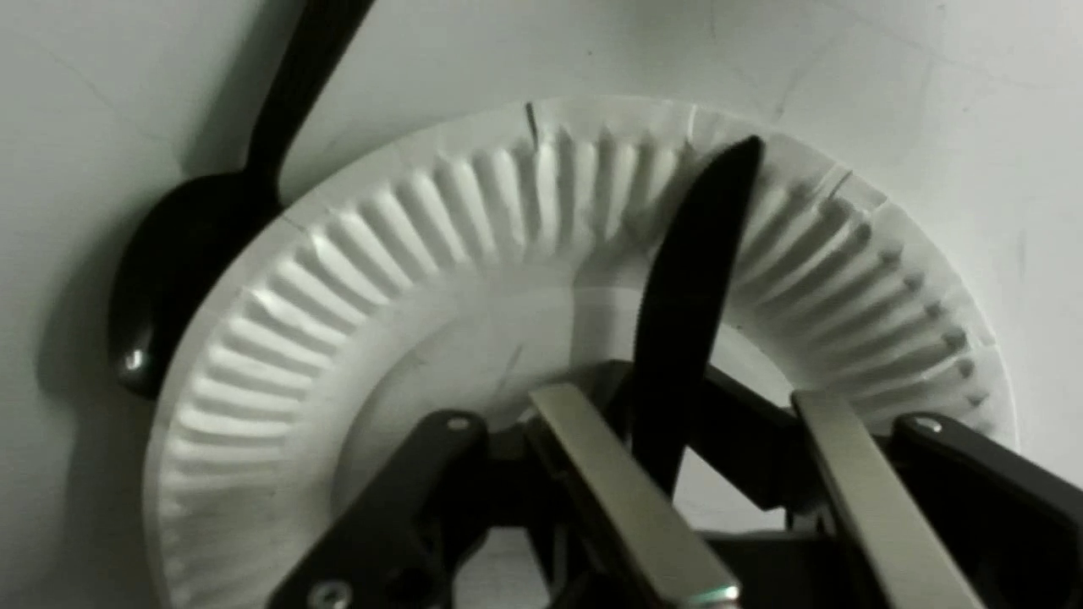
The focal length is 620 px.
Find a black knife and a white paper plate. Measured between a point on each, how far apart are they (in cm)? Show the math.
Black knife: pixel (698, 244), depth ~ 13.7 cm
White paper plate: pixel (254, 381), depth ~ 14.7 cm
Gap in the image plane ~ 10.7 cm
Depth gap = 14.7 - 13.7 = 1.0 cm
Distance = sqrt(gap in the image plane**2 + depth gap**2) = sqrt(10.7**2 + 1.0**2) = 10.7 cm
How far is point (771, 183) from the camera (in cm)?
13.4
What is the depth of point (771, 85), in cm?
14.8
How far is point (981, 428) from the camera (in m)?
0.155
